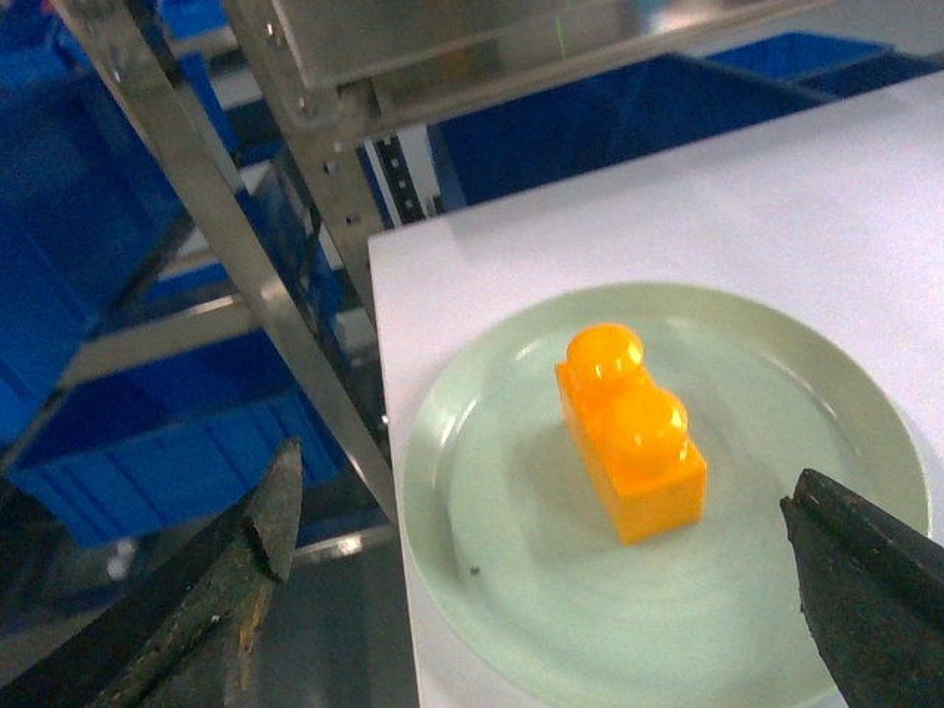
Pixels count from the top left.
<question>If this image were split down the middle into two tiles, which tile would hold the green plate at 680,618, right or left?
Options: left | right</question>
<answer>right</answer>
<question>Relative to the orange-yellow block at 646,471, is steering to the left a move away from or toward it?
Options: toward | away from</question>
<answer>away from</answer>
